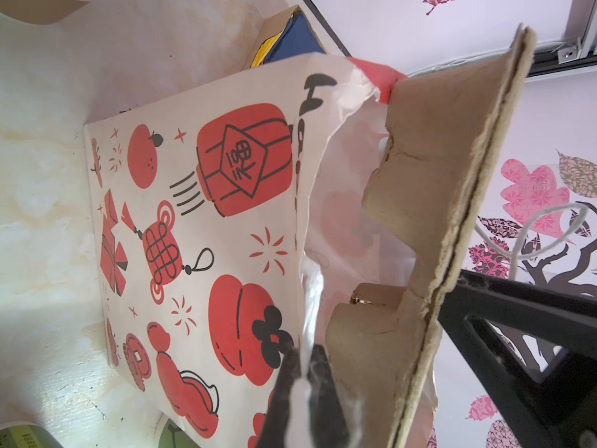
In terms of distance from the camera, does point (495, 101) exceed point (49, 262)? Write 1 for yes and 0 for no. 0
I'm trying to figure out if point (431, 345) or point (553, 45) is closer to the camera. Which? point (431, 345)
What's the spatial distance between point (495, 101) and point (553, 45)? 28.6 inches
